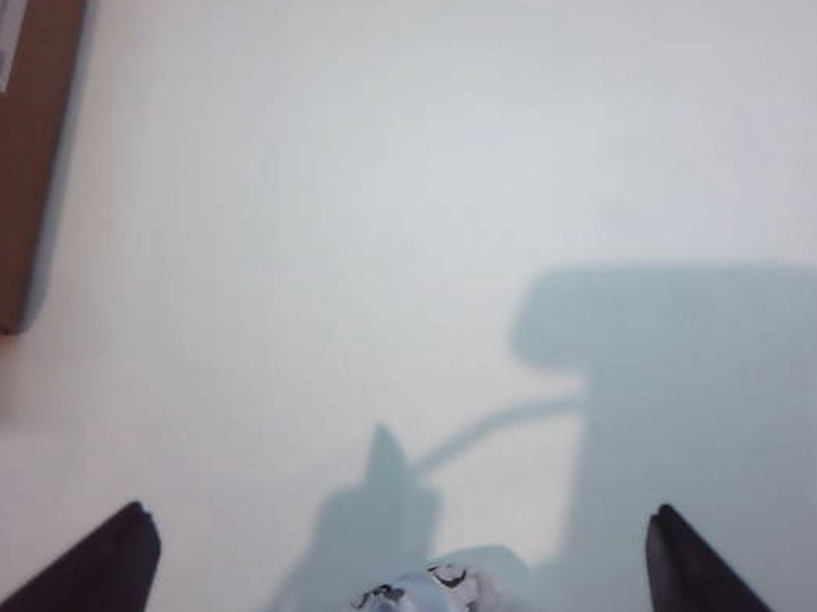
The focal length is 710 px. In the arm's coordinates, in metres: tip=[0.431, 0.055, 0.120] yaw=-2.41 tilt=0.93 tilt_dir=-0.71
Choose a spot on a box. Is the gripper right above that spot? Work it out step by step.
Box: pixel (16, 115)
Going straight down, the gripper lands at: (498, 531)
Offset right in the image ≈ -0.144 m
Offset up in the image ≈ 0.115 m
Image right, in the arm's axes = (cos(yaw), sin(yaw)) = (cos(-2.41), sin(-2.41)) = (-0.744, -0.668)
Image up, in the arm's axes = (-sin(yaw), cos(yaw)) = (0.668, -0.744)
Move = offset right * image right + offset up * image up = -0.144 * (-0.744, -0.668) + 0.115 * (0.668, -0.744) = (0.184, 0.011) m
Goal = tip + move = (0.431, 0.055) + (0.184, 0.011) = (0.615, 0.066) m
Distance to move = sqrt(0.184^2 + 0.011^2) = 0.184 m
Lined up (within 0.02 m)? 0.184 >= 0.02, so no
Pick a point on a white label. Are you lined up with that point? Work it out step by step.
White label: pixel (0, 21)
Going straight down, the gripper lands at: (498, 531)
Offset right in the image ≈ -0.146 m
Offset up in the image ≈ 0.139 m
Image right, in the arm's axes = (cos(yaw), sin(yaw)) = (cos(-2.41), sin(-2.41)) = (-0.744, -0.668)
Image up, in the arm's axes = (-sin(yaw), cos(yaw)) = (0.668, -0.744)
Move = offset right * image right + offset up * image up = -0.146 * (-0.744, -0.668) + 0.139 * (0.668, -0.744) = (0.201, -0.006) m
Goal = tip + move = (0.431, 0.055) + (0.201, -0.006) = (0.632, 0.049) m
Distance to move = sqrt(0.201^2 + (-0.006)^2) = 0.201 m
Lined up (within 0.02 m)? 0.201 >= 0.02, so no
